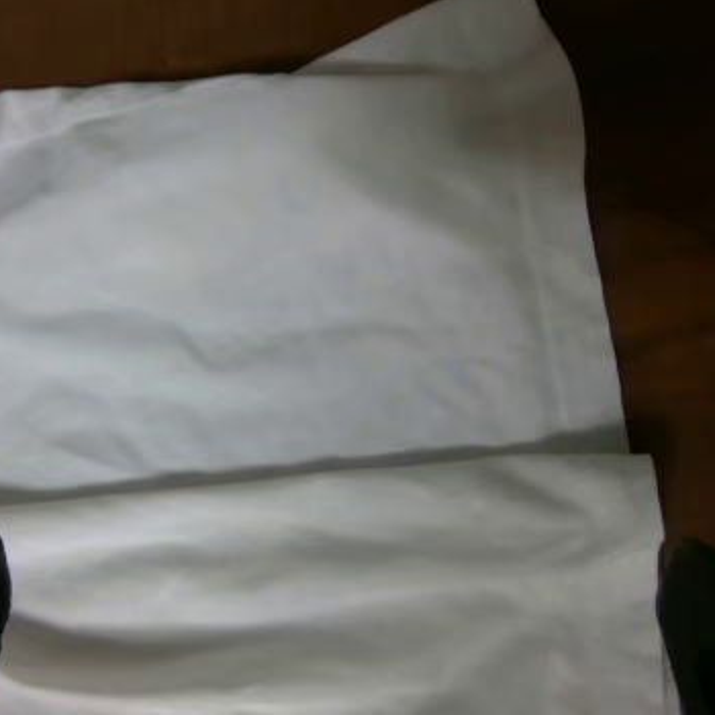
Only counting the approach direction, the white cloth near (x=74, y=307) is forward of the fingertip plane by 15 cm.
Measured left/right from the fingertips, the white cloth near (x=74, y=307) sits 9 cm to the left.
